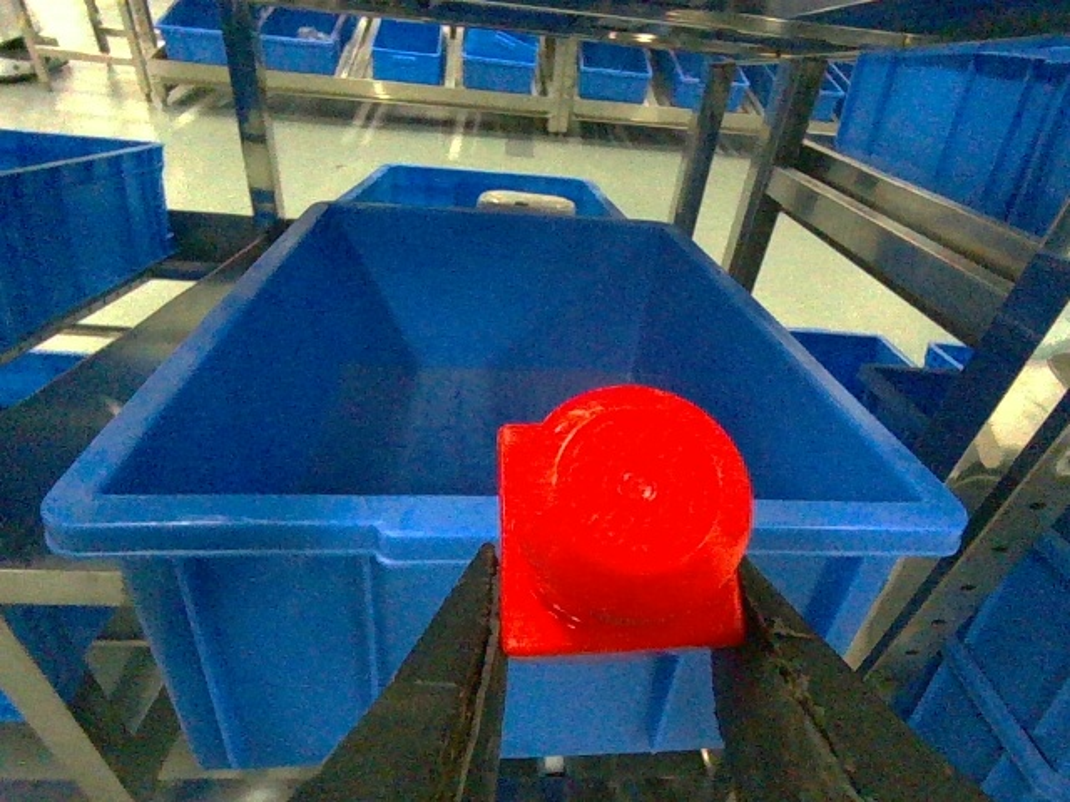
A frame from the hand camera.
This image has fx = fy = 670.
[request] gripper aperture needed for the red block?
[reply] 2.9cm
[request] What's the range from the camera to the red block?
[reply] 7.2cm
